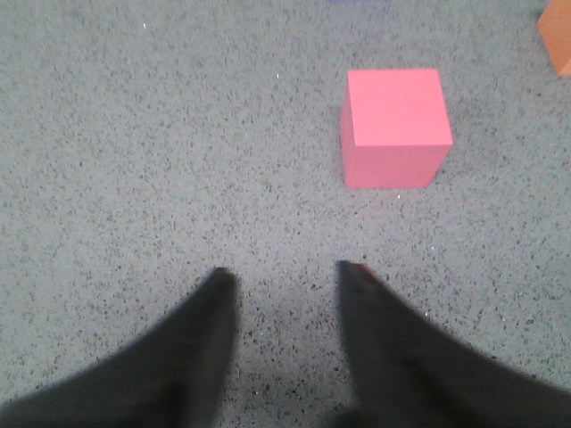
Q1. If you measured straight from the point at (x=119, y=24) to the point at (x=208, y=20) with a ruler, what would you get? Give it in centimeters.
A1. My estimate is 8.1cm.

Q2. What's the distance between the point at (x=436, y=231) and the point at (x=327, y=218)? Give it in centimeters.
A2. About 7.6cm.

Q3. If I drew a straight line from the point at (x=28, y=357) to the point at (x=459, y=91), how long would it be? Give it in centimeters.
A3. About 36.7cm.

